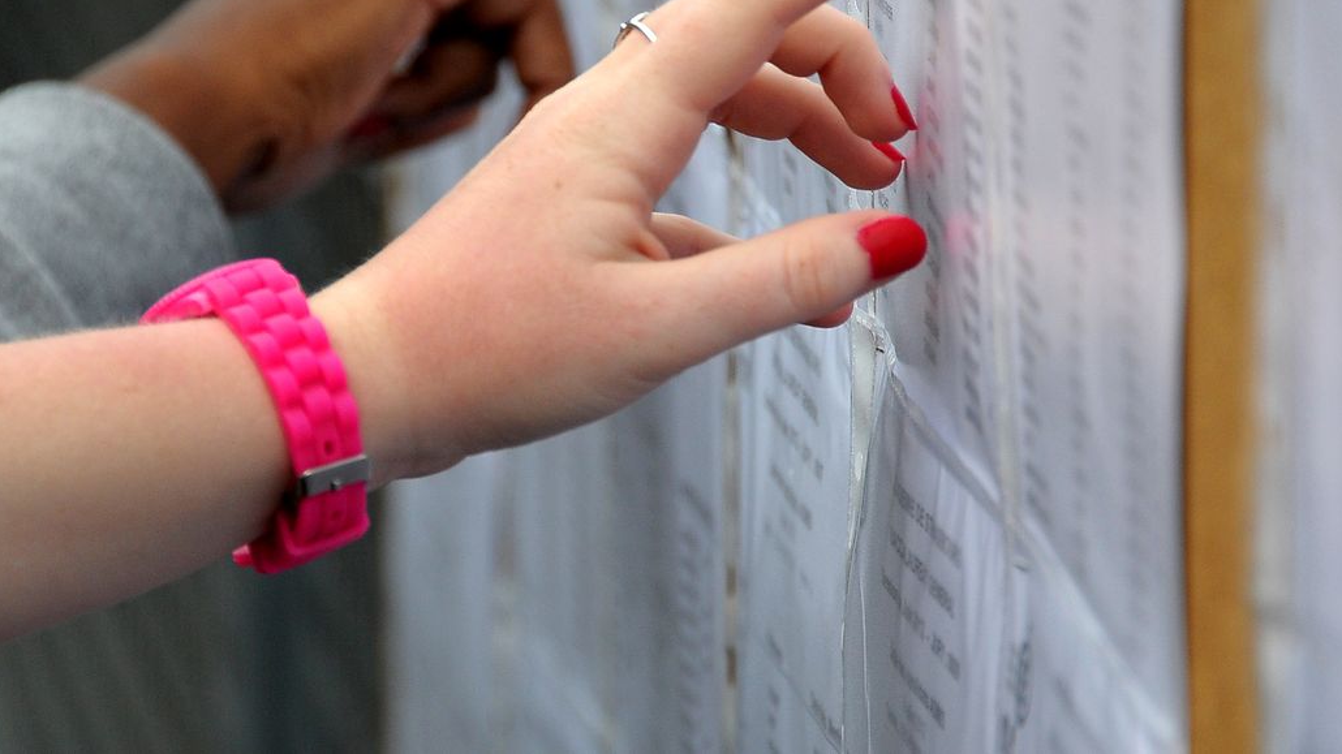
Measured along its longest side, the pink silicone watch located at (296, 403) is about 6 centimeters.
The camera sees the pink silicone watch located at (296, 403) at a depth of 63 centimeters.
